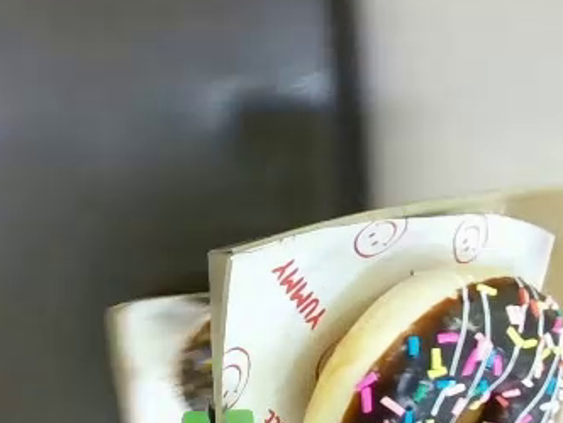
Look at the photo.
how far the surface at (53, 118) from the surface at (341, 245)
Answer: Around 239 millimeters.
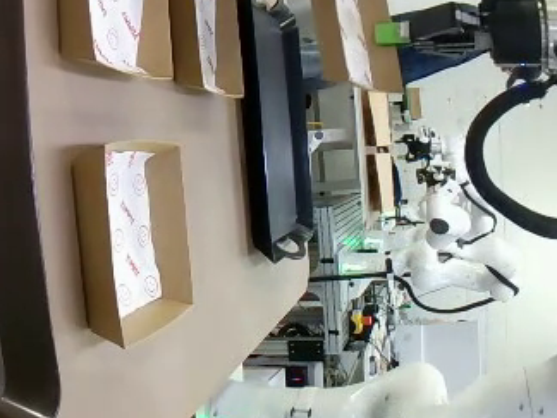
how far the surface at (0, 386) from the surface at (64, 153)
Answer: Around 164 millimeters.
